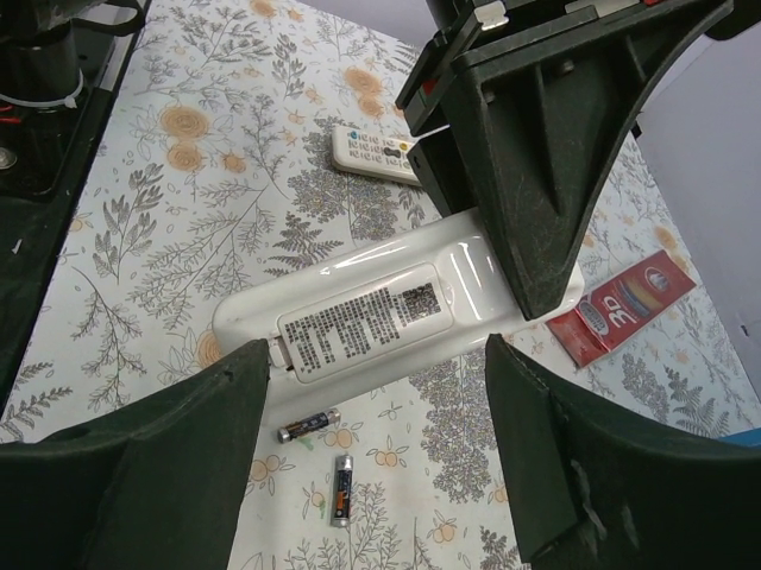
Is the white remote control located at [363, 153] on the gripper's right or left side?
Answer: Left
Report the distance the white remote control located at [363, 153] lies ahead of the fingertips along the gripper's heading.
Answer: About 29.9 cm
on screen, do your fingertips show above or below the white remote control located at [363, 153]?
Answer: Below
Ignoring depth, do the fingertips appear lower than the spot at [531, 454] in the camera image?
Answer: No
